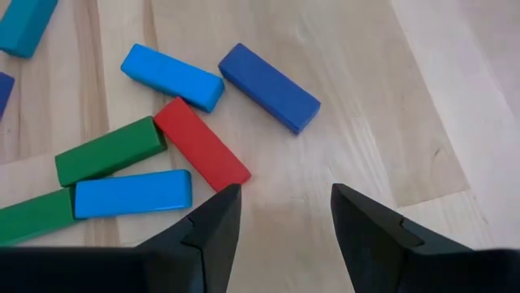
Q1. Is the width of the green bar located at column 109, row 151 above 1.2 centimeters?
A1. yes

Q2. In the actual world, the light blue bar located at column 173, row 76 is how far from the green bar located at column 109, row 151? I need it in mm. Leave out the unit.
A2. 68

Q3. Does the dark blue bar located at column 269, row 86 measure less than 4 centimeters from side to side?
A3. yes

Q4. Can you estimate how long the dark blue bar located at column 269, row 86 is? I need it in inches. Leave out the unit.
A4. 3.0

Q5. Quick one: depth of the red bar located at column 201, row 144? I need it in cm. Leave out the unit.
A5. 17.5

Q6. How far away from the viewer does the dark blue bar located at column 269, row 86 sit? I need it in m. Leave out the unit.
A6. 0.180

